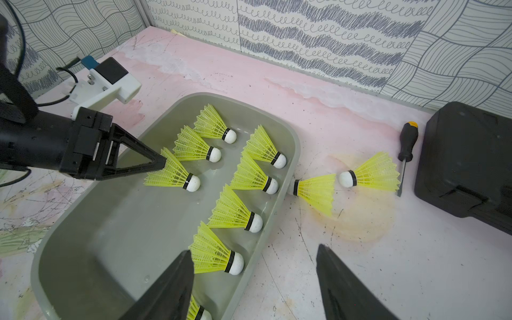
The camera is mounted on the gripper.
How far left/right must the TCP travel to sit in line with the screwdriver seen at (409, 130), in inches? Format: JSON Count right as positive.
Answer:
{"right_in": 11.8}
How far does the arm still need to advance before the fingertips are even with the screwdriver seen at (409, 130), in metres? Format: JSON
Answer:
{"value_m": 0.270}
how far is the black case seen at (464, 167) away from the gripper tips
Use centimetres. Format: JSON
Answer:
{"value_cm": 34.6}
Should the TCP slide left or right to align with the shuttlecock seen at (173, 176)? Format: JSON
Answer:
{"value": "left"}
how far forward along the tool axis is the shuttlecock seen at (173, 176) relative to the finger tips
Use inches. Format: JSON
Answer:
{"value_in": 7.2}
